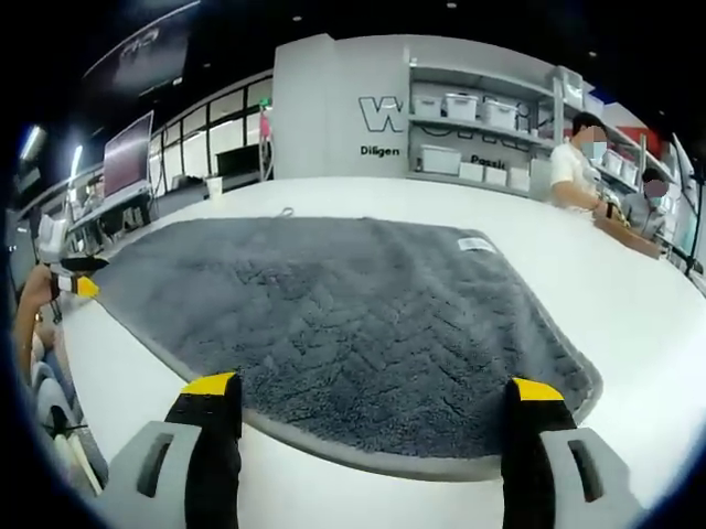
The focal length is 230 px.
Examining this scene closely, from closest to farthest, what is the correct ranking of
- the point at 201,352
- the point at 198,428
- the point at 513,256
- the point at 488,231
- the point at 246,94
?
the point at 198,428
the point at 201,352
the point at 513,256
the point at 488,231
the point at 246,94

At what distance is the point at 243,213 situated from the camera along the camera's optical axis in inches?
18.55

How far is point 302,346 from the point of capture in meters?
0.139

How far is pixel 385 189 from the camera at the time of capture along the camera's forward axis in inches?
28.16

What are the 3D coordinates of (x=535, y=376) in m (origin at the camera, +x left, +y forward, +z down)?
(-0.107, 0.107, 0.064)

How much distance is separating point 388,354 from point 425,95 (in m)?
2.841

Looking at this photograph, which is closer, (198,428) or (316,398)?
(198,428)

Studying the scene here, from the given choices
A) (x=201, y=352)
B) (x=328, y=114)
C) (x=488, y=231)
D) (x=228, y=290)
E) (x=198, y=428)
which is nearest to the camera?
(x=198, y=428)

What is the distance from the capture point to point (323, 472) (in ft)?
0.237

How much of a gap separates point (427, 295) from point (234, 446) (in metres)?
0.170

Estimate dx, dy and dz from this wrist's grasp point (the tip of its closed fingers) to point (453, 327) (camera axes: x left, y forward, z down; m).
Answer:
(-0.051, 0.026, -0.017)

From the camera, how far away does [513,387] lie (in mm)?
89

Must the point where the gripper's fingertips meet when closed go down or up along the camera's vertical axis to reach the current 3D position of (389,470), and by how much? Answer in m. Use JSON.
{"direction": "down", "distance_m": 0.029}

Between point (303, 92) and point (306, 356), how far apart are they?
10.232ft

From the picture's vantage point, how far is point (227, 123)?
2.984m

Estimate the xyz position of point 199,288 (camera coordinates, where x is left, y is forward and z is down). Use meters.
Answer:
(0.170, 0.195, 0.015)

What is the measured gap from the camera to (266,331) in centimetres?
15.0

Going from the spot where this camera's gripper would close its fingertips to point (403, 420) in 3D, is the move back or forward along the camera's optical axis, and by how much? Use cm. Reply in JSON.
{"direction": "back", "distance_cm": 3.2}

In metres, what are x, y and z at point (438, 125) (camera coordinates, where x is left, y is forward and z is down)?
(-0.817, 2.133, -1.672)

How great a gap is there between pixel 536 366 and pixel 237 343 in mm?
201

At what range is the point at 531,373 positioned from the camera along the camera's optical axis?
0.363 ft

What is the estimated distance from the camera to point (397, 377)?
120mm

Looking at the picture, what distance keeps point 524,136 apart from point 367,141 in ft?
5.718

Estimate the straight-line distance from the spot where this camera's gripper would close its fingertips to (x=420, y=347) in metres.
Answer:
0.028

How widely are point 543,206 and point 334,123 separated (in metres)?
2.469

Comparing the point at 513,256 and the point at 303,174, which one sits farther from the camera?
the point at 303,174

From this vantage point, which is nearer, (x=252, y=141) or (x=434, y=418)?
(x=434, y=418)
